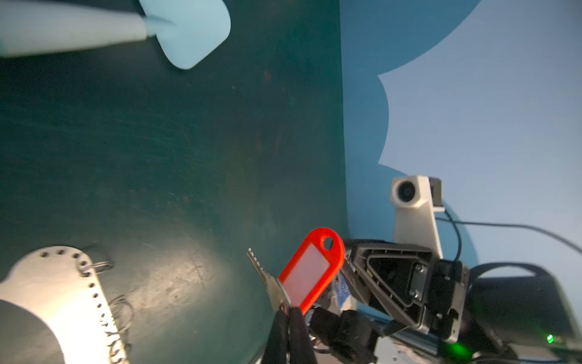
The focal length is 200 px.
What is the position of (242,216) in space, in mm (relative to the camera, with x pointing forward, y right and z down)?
(302, -65, 23)

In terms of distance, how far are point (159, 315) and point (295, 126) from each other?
331mm

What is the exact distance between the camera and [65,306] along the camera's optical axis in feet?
0.54

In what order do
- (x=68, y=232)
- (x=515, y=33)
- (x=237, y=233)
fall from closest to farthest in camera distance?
(x=68, y=232) → (x=237, y=233) → (x=515, y=33)

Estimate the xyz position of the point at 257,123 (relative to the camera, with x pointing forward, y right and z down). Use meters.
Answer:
(0.307, -0.044, -0.107)

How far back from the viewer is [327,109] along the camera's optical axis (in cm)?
46.5

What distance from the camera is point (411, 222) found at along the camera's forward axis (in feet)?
0.70

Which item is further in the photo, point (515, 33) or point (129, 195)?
point (515, 33)

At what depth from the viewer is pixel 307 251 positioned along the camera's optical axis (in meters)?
0.11

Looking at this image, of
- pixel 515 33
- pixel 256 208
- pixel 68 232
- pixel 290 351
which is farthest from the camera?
pixel 515 33

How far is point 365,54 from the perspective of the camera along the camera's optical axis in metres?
0.50

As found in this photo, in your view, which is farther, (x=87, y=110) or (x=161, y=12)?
(x=161, y=12)

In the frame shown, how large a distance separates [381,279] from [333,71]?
1.492 feet

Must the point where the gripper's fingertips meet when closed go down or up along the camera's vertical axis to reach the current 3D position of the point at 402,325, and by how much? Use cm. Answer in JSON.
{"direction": "down", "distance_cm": 4.6}

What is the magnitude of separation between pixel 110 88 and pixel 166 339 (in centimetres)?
24.4

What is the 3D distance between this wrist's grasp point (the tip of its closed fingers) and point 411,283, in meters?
0.14

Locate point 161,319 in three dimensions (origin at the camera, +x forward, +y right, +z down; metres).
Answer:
(0.225, -0.139, 0.123)

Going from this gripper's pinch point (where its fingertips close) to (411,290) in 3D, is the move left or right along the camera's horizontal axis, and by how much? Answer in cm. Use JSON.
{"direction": "right", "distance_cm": 10.7}

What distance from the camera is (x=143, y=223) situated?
20.3cm

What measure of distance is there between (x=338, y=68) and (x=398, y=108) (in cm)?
17.5

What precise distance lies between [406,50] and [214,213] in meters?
0.53

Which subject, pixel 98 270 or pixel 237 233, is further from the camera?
pixel 237 233

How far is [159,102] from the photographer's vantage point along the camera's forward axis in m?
0.20

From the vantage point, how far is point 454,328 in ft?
0.54

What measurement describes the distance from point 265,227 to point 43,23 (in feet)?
0.94

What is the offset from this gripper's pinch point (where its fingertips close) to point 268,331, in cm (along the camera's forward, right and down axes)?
(28.3, -3.2, 17.5)

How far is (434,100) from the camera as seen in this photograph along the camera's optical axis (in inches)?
18.27
